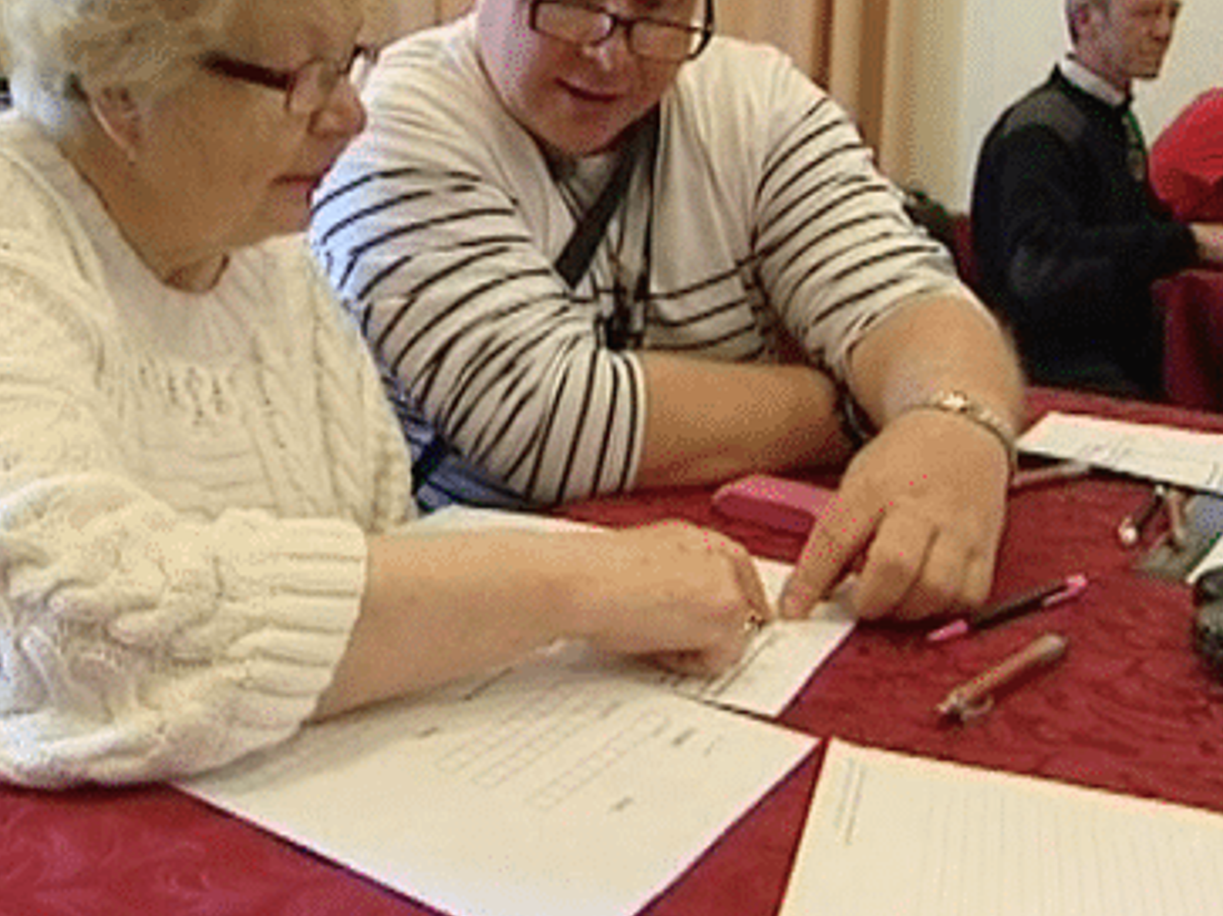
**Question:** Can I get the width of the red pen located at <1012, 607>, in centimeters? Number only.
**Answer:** 0.9

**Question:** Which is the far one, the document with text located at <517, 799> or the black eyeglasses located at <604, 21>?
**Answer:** black eyeglasses

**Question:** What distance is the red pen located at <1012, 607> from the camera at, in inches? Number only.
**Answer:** 46.6

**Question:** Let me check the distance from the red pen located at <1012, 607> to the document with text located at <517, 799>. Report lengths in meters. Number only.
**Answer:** 0.350

